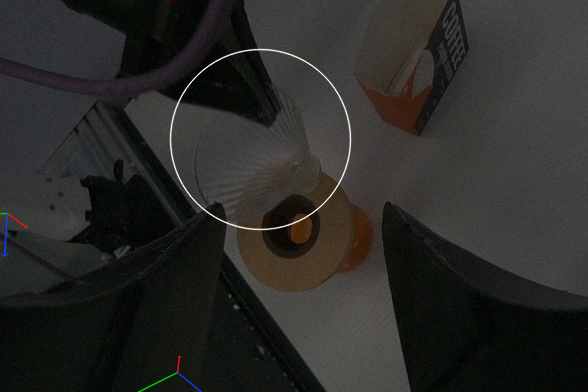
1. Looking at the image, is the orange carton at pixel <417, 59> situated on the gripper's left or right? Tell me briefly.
My answer: right.
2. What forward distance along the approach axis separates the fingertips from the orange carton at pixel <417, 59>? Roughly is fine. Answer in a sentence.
It's 24 cm.
